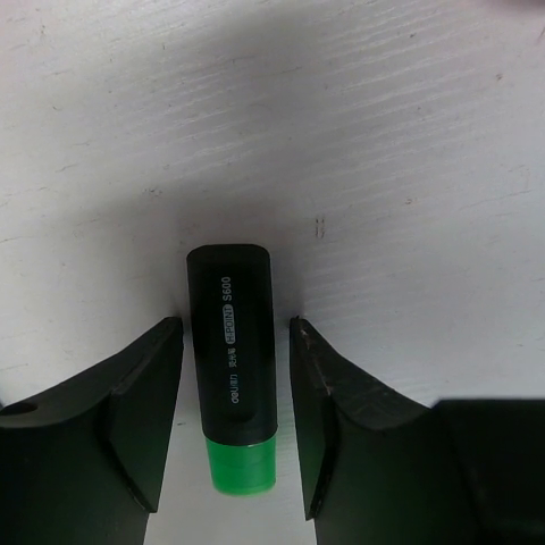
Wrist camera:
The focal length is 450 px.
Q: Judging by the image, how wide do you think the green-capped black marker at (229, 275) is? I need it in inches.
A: Around 1 in.
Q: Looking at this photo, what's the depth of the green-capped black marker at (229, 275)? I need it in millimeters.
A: Around 127 mm.
